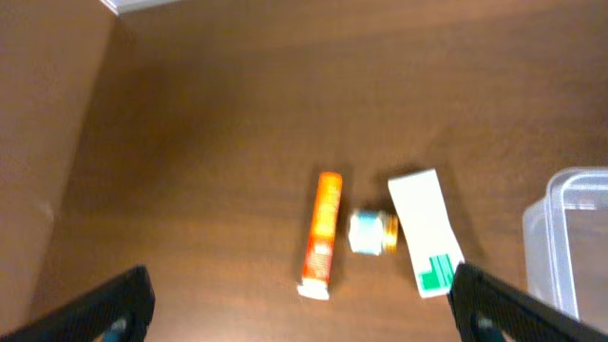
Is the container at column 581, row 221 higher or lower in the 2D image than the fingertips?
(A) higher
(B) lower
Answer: A
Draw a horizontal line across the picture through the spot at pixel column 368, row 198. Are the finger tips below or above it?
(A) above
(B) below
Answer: B
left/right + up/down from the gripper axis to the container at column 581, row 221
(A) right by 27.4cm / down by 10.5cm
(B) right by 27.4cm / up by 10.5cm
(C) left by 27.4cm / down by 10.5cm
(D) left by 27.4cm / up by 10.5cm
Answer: A
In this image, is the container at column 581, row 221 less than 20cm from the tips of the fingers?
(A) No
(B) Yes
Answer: A
